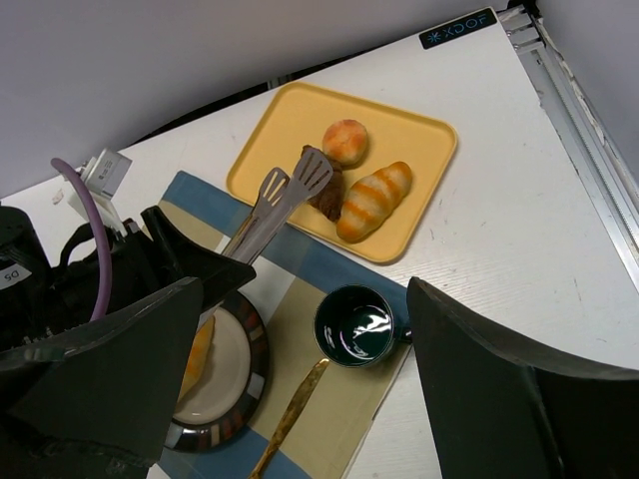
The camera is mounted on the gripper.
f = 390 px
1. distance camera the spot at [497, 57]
21.8 inches
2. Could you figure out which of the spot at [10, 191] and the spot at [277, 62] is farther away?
The spot at [10, 191]
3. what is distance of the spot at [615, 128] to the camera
19.1 inches
